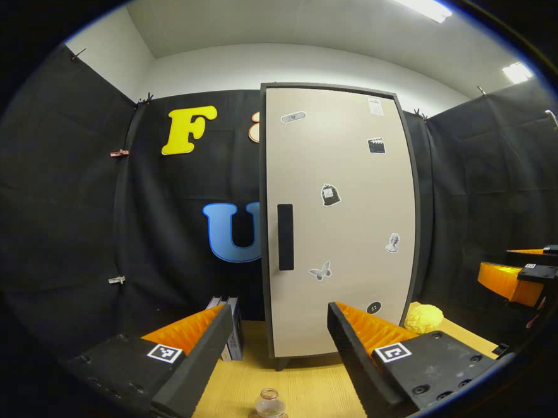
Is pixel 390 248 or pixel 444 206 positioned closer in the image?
pixel 390 248

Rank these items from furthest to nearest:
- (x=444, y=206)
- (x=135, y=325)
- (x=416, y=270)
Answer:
1. (x=444, y=206)
2. (x=135, y=325)
3. (x=416, y=270)

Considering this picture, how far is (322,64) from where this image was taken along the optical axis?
0.961 metres

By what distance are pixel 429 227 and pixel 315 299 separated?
930 mm

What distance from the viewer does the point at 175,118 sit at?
867 mm

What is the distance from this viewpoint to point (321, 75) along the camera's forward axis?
95.6cm

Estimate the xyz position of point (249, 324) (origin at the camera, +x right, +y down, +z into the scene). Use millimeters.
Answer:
(-136, 606, 787)

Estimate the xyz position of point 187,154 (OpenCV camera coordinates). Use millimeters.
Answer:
(-437, -296, 868)

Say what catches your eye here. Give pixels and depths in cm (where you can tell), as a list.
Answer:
- small clear bottle (270, 405)
- table (312, 384)
- tall beige cabinet (340, 220): 40.8 cm
- black handle (285, 236): 38.1 cm

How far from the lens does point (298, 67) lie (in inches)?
37.43

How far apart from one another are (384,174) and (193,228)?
785mm

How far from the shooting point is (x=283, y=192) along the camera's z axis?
41.6 cm

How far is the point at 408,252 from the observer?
393 millimetres

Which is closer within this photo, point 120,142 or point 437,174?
point 120,142

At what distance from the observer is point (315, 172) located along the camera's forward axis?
415 mm

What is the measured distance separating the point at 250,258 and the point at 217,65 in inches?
51.50

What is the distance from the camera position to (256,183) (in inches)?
34.93

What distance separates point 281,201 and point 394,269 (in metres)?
0.319
